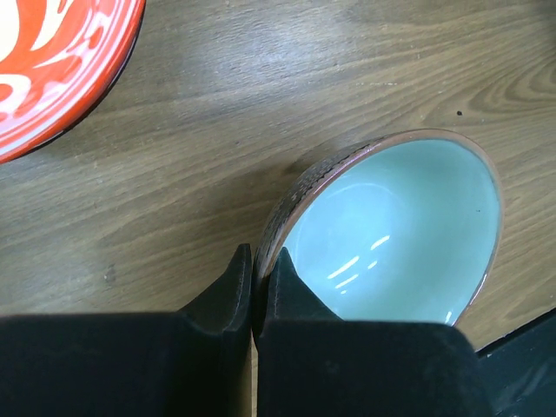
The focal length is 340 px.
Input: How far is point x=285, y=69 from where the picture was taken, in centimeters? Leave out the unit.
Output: 16.9
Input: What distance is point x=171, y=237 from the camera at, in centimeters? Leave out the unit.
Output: 16.9
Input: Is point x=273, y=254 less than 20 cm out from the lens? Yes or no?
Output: yes
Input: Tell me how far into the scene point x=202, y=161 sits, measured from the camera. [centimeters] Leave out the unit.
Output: 16.6
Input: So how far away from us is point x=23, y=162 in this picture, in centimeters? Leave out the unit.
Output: 14.2
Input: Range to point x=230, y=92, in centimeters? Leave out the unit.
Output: 16.3
